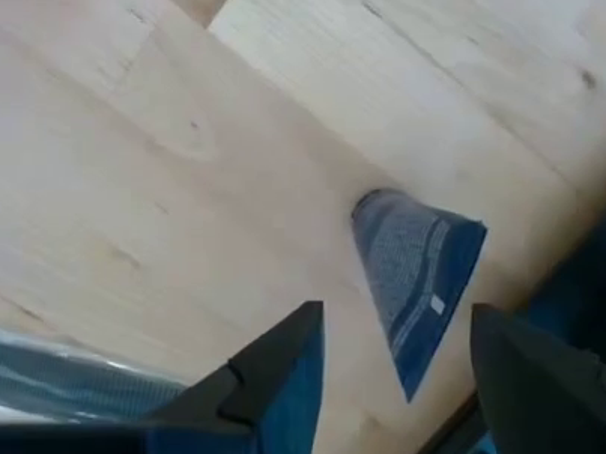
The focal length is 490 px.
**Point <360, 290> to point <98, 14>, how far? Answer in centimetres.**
14.7

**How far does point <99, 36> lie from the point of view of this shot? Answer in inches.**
7.6

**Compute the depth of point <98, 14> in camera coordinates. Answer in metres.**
0.191

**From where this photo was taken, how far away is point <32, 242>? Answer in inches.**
8.4

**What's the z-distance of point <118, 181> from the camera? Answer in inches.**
8.1

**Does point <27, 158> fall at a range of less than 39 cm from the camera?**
Yes.

